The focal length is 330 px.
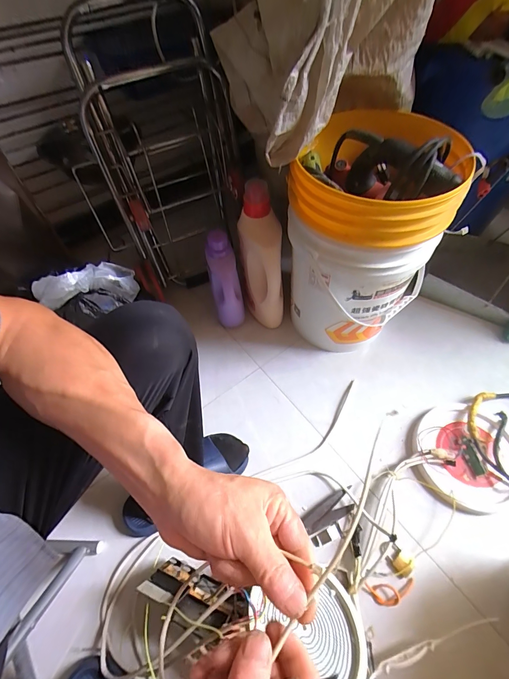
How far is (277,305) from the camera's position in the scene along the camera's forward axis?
857 mm

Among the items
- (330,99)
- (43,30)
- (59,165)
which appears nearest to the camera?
(330,99)

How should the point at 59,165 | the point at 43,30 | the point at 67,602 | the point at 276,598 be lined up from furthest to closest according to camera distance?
the point at 59,165, the point at 67,602, the point at 43,30, the point at 276,598

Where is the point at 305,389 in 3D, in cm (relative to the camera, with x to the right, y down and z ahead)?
(12.9, 12.6, 83.1)

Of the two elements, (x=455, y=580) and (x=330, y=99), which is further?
(x=455, y=580)

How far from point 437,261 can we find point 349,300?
58.0cm

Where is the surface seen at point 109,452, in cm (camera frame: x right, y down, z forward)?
(-12.4, 9.6, 28.0)

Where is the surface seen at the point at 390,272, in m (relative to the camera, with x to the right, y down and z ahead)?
(0.251, -0.124, 0.605)

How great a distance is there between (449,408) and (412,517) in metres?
0.27

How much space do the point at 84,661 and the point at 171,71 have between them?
3.606 ft

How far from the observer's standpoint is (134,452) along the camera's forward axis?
0.893ft

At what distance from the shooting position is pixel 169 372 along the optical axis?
1.244ft

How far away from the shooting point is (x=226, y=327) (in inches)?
36.95

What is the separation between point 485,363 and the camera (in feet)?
2.78

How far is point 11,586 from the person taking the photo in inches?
13.21

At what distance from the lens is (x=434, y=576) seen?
23.88 inches

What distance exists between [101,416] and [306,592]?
209mm

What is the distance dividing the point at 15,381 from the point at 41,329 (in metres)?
0.05

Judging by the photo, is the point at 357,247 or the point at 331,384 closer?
the point at 357,247

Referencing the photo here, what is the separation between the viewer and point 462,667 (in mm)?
546

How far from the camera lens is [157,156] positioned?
75.9 centimetres

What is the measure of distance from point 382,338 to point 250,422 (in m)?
0.43
